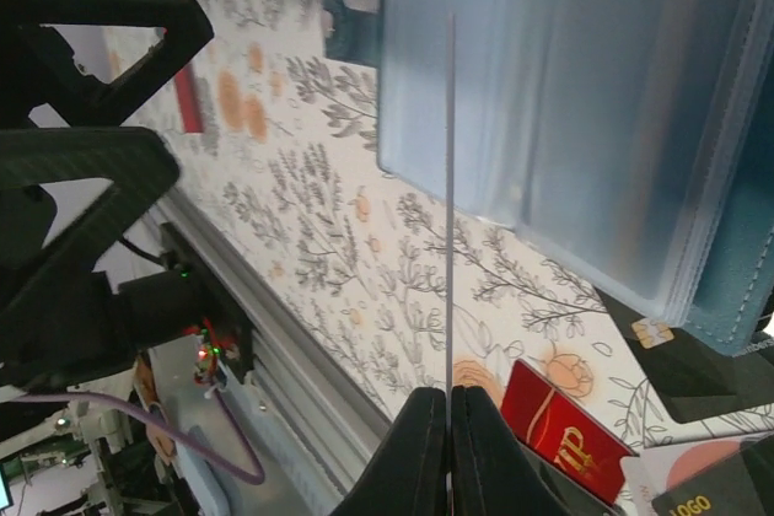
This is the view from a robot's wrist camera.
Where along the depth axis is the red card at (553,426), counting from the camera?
Around 0.194 m.

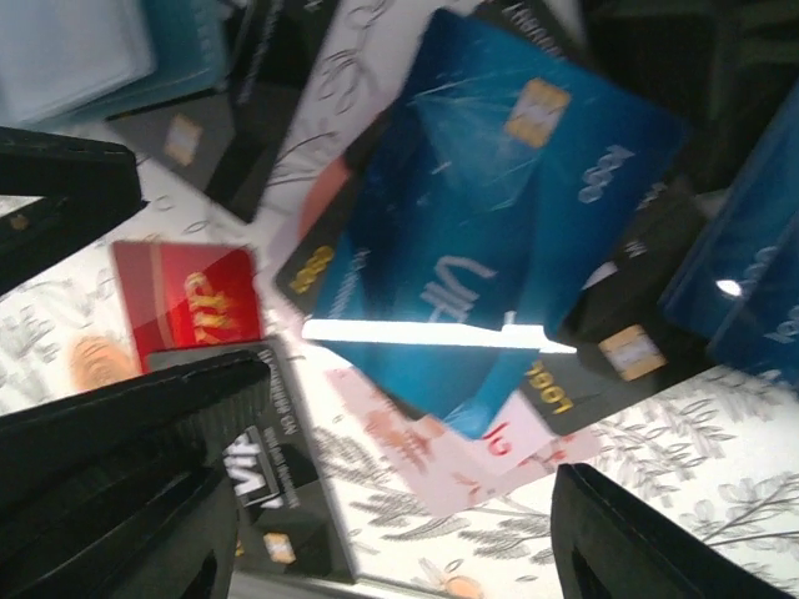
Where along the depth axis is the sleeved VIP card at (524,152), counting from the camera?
Around 0.108 m.

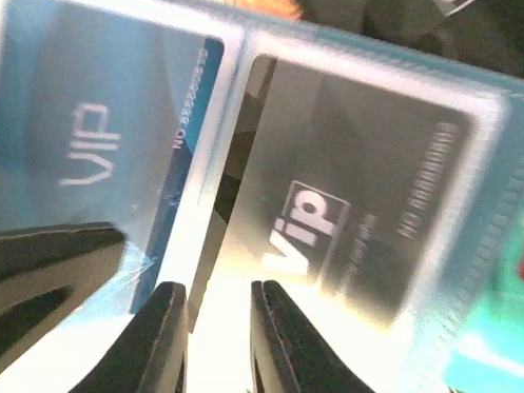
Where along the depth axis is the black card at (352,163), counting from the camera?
Around 0.108 m.

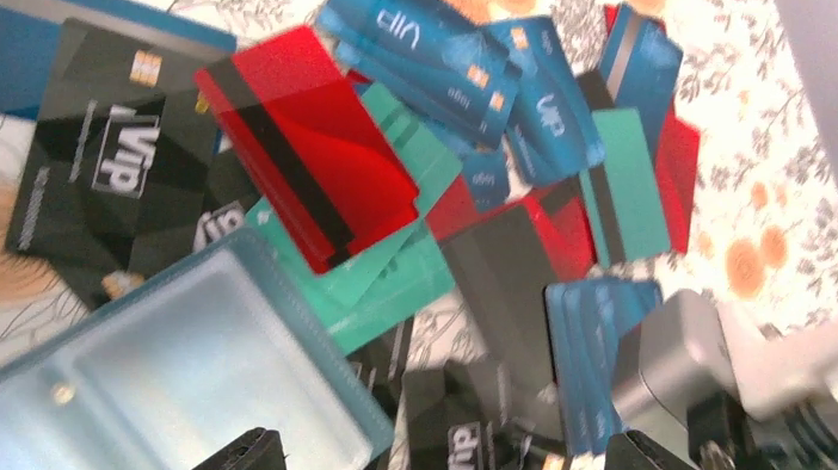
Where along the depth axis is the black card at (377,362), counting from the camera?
Around 0.217 m.

